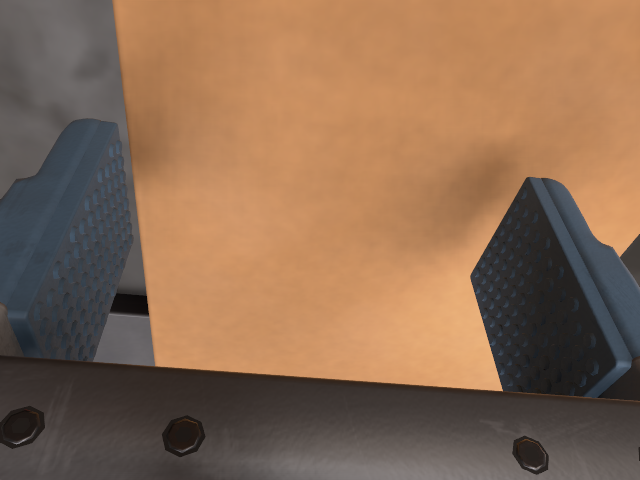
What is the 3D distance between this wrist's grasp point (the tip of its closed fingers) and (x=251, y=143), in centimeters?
2.7

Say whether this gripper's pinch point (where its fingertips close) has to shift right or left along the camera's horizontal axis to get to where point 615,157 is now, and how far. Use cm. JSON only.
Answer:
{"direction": "right", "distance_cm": 8.3}

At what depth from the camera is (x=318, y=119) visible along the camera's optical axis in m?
0.133

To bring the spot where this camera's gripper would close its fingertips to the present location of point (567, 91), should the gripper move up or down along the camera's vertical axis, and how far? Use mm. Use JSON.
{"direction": "up", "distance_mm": 30}

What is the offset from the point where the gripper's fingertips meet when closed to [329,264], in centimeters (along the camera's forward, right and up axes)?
(4.2, 0.3, -1.6)

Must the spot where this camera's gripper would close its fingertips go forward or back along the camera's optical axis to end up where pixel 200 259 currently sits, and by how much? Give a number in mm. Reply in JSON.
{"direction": "forward", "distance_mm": 39}

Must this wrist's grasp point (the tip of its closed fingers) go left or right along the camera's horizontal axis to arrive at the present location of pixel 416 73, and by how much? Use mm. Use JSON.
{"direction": "right", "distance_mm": 24}

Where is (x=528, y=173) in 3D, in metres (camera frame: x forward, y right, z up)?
(0.148, 0.060, 0.019)

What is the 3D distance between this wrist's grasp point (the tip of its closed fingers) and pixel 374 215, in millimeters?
32

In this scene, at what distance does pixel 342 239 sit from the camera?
0.165 m

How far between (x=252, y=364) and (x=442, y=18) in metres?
0.155

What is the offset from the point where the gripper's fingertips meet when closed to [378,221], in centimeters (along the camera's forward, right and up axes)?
(2.9, 1.8, -0.2)

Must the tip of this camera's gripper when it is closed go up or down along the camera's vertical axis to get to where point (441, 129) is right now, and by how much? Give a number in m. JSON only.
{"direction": "up", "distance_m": 0.022}

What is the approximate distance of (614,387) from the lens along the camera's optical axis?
3.61 inches

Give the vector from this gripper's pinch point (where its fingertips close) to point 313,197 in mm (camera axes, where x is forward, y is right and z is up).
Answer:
(21, -2, 5)

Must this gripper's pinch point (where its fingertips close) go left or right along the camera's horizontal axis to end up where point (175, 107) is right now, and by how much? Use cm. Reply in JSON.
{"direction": "left", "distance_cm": 3.6}

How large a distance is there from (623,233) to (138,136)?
0.151 m

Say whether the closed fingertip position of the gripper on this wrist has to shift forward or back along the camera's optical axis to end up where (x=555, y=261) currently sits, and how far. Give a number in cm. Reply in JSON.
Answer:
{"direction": "back", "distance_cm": 2.2}

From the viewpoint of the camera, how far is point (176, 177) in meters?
0.146

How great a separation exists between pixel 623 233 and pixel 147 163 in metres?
0.149
